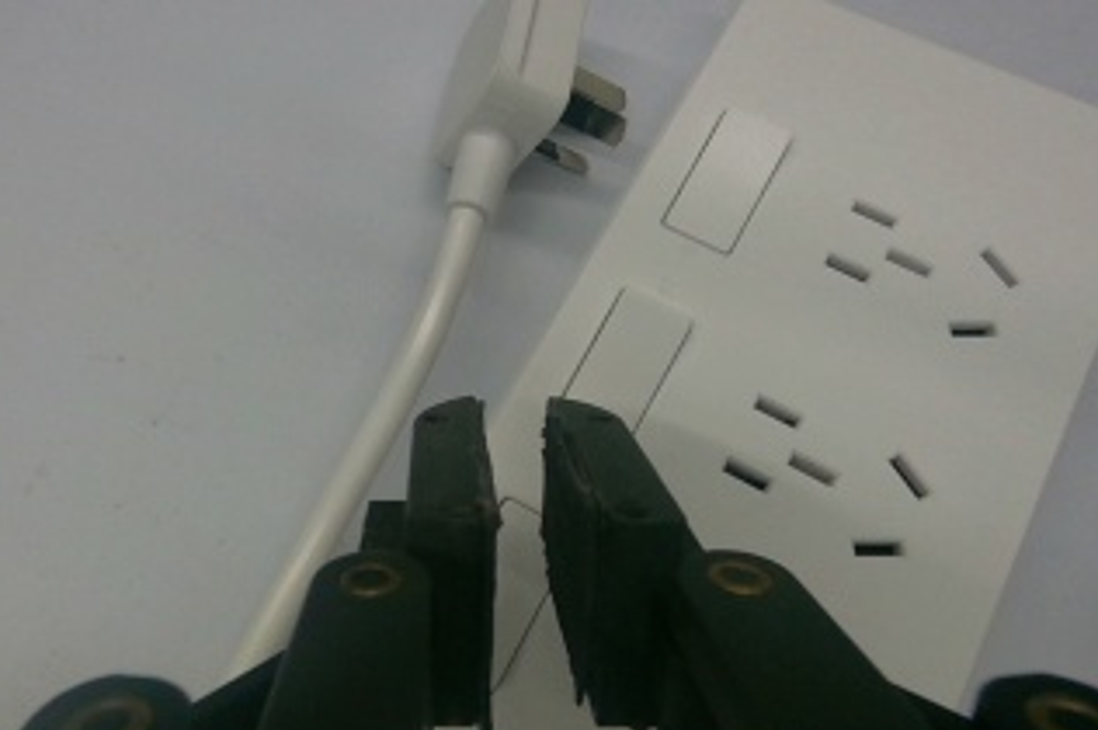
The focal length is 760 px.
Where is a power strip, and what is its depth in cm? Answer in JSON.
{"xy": [835, 318], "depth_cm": 13.3}
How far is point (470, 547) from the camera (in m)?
0.076
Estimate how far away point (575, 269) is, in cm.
16.6
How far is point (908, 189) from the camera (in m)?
0.139
